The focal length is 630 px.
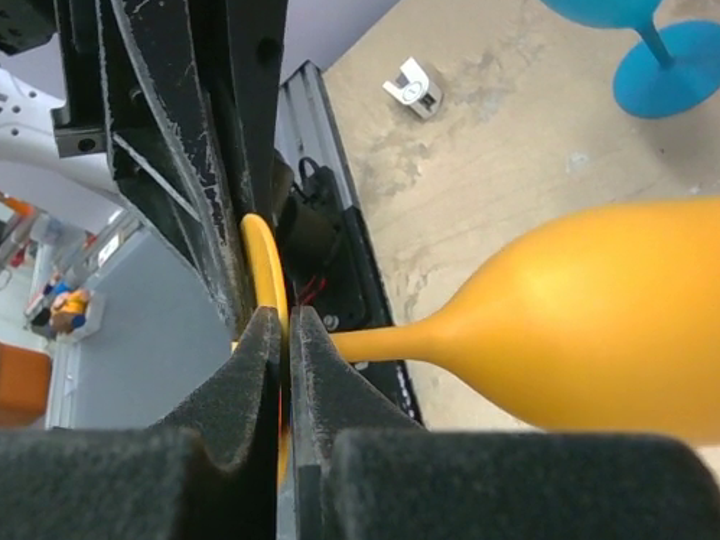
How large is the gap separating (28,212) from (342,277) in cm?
119.1

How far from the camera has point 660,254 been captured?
183mm

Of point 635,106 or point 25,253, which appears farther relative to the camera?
point 25,253

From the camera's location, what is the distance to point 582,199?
0.448 m

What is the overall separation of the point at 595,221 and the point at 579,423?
0.198 feet

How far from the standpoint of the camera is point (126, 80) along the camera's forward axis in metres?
0.185

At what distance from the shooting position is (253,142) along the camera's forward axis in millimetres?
178

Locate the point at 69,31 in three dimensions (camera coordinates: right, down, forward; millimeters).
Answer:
(-89, -74, 182)

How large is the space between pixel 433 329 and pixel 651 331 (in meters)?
0.057

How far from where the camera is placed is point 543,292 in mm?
180

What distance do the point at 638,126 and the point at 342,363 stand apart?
1.317 feet

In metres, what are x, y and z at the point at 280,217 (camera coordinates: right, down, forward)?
(-0.070, -0.046, 0.541)

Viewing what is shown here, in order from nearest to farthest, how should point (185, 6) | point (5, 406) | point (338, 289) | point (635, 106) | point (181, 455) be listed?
1. point (181, 455)
2. point (185, 6)
3. point (635, 106)
4. point (338, 289)
5. point (5, 406)

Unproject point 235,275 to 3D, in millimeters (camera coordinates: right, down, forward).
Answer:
(-36, 1, 176)

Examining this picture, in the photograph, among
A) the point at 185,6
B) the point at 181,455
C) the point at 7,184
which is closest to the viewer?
the point at 181,455

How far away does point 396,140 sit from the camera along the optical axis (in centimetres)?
60.8

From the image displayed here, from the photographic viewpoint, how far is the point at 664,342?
0.175m

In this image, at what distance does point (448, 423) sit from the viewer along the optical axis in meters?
0.448

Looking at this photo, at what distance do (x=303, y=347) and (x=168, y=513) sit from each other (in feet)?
0.265

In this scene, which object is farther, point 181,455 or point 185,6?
point 185,6

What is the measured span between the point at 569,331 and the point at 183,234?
0.393ft

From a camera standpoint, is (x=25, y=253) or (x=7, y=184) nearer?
(x=7, y=184)

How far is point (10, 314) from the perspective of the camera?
282.4 centimetres
